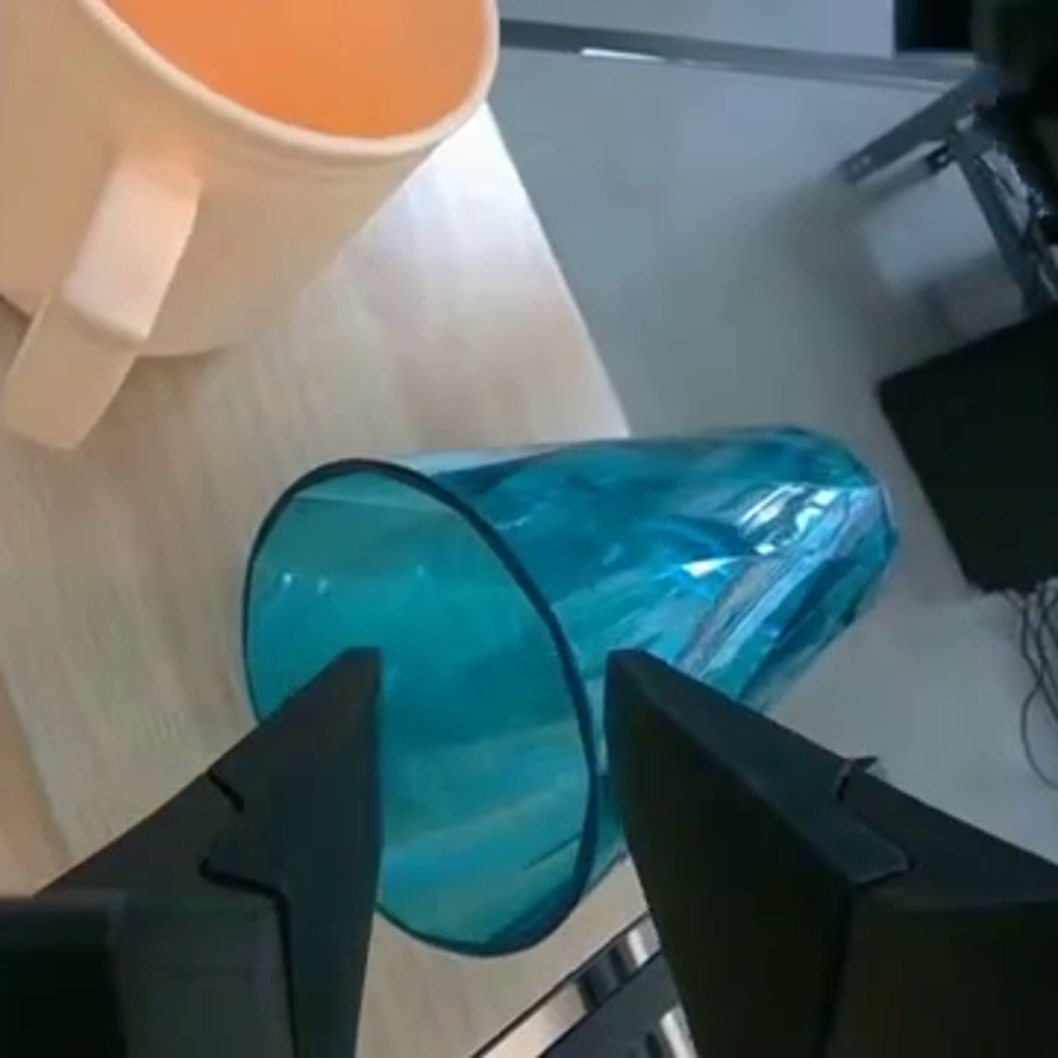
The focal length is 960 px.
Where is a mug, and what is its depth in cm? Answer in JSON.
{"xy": [174, 142], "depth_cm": 13.7}
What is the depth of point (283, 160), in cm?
14.1
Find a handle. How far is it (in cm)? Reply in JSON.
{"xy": [95, 321], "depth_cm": 13.1}
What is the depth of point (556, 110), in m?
1.931
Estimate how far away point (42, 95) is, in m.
0.141
